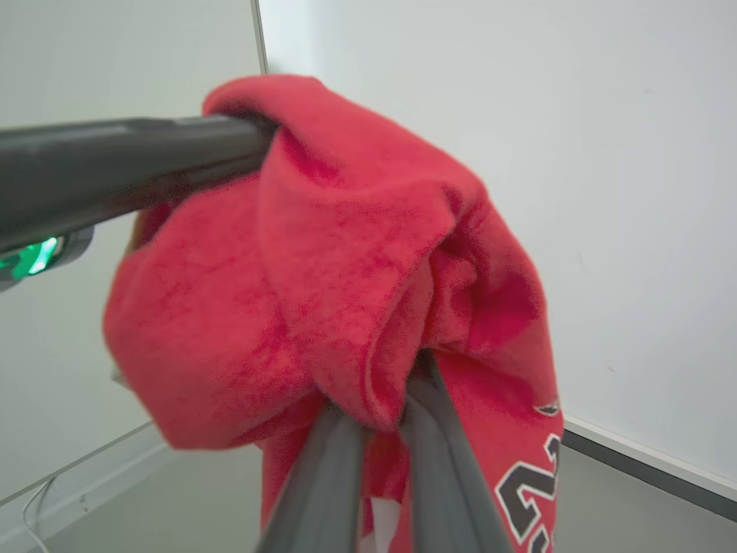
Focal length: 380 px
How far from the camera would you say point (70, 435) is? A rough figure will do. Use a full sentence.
In this image, the depth of point (70, 435) is roughly 0.64 m.
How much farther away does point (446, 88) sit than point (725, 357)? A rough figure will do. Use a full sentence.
Along the optical axis, point (446, 88) is offset behind point (725, 357) by 0.19 m.
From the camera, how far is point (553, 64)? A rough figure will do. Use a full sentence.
Point (553, 64) appears at a camera distance of 0.53 m.
